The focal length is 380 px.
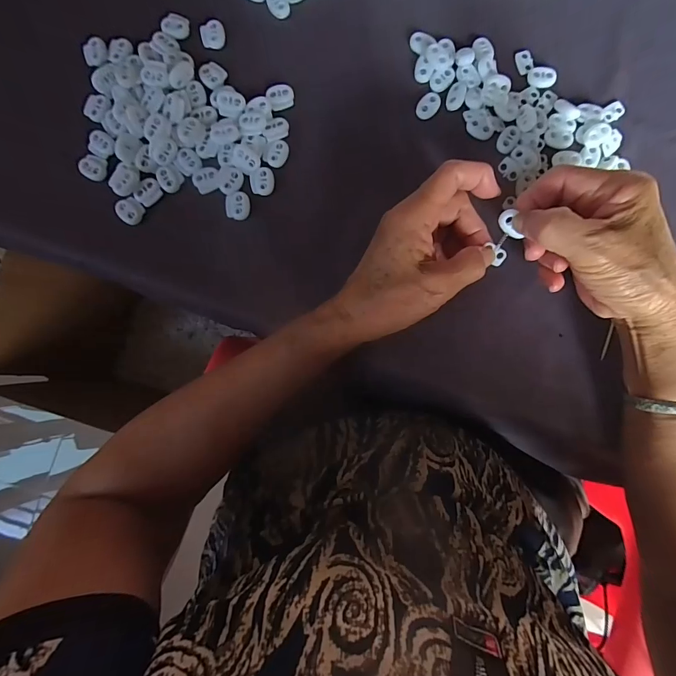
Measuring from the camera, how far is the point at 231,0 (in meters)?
0.330

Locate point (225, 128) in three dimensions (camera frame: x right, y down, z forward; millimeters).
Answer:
(-88, -167, 312)

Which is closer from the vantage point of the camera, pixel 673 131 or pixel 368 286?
pixel 368 286

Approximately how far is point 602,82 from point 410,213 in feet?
0.745

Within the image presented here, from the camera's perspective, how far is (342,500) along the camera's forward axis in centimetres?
27.2

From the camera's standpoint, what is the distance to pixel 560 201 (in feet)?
0.794

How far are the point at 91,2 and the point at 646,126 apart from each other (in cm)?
86.5

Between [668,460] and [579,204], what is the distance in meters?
0.181

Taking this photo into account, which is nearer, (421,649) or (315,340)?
(421,649)

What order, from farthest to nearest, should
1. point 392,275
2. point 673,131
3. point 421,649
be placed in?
point 673,131 > point 392,275 > point 421,649

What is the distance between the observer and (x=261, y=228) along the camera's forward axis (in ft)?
1.052

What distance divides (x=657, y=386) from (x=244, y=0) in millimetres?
435

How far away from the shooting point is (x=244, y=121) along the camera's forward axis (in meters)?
0.315

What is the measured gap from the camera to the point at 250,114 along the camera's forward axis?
0.316 m

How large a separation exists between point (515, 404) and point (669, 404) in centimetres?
10.2

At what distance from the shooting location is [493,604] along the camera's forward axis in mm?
216

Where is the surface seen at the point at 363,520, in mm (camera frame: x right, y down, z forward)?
(19, 128, 265)

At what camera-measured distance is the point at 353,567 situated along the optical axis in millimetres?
207

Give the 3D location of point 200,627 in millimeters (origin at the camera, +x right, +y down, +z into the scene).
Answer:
(-68, 145, 194)

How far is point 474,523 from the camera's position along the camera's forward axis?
0.841 feet

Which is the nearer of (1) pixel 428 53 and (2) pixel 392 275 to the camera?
(2) pixel 392 275

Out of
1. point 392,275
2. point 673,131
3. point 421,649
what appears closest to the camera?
point 421,649

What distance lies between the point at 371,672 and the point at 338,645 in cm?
1.7
